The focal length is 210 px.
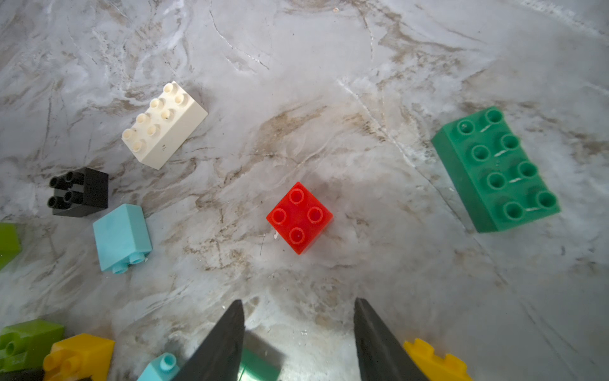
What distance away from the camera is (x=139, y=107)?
0.209 m

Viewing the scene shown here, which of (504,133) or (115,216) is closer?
(504,133)

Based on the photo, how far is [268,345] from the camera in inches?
5.55

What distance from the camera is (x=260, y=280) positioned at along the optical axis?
151mm

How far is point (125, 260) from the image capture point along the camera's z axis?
0.161m

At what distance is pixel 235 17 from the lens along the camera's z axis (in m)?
0.210

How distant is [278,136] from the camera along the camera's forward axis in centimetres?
17.3

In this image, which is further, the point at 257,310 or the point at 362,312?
the point at 257,310

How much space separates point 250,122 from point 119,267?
14.5 centimetres

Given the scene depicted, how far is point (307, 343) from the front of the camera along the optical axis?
0.137 metres

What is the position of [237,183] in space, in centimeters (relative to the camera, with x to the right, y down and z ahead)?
(-5.0, -0.5, 17.1)

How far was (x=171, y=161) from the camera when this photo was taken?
7.40 inches

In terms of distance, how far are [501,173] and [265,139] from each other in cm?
15.2

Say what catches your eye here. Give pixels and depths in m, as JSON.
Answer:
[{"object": "long dark green brick", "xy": [495, 172], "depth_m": 0.115}, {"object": "light blue brick", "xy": [121, 237], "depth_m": 0.162}, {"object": "black brick", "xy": [78, 192], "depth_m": 0.175}, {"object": "red brick", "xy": [298, 218], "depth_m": 0.135}]

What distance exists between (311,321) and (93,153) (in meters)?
0.247

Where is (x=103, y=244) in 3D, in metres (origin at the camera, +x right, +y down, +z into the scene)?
(-0.151, 0.039, 0.164)

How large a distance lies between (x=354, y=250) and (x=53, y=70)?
0.376m

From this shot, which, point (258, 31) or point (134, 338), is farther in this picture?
point (258, 31)
